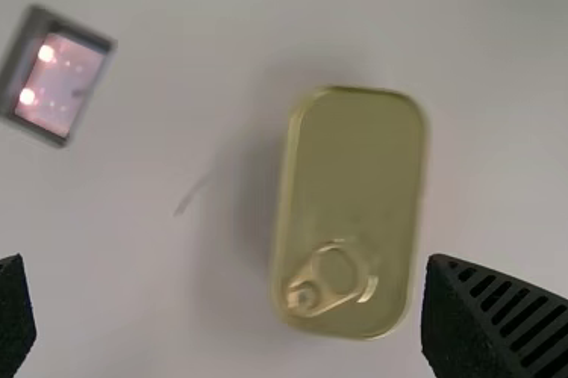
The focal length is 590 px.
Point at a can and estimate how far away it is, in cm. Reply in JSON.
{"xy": [346, 230], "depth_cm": 23.3}
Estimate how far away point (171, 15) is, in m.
0.29
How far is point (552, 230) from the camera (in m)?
0.27
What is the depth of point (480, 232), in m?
0.27
